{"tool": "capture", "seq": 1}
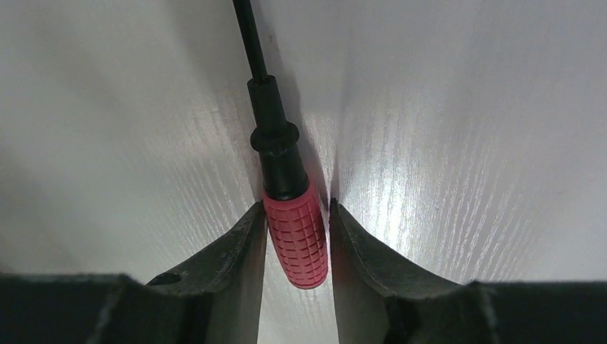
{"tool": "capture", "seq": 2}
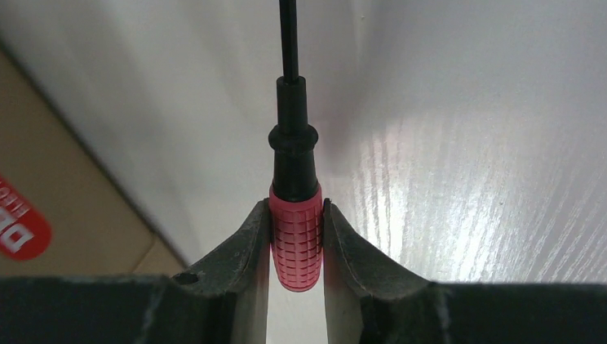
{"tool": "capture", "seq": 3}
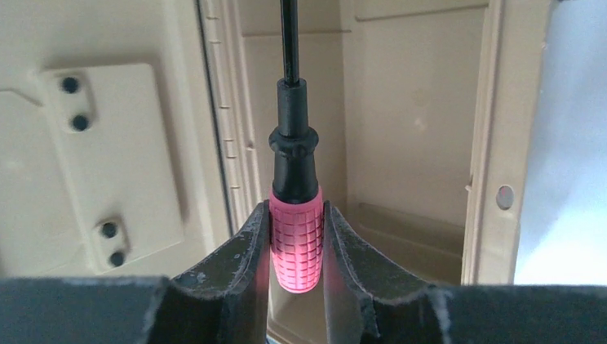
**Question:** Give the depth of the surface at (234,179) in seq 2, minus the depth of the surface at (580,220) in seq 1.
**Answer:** 47 millimeters

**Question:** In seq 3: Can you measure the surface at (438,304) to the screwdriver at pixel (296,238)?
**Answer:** 100 millimeters

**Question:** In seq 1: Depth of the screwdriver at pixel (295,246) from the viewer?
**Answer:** 137 millimeters

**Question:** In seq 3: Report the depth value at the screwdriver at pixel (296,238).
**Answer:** 132 millimeters

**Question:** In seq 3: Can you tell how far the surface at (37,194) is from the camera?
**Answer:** 261 millimeters

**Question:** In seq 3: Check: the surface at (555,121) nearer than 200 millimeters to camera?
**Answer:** No

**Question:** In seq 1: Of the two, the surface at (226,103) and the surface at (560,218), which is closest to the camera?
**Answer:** The surface at (226,103)

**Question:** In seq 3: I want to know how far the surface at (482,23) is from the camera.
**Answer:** 322 millimeters

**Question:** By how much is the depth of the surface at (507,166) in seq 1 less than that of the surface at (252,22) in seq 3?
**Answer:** 178 millimeters

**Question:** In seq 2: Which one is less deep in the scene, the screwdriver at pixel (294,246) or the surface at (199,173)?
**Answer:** The screwdriver at pixel (294,246)

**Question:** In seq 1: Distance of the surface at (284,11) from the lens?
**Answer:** 97 millimeters

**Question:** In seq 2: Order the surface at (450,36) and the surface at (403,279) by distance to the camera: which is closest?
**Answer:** The surface at (403,279)

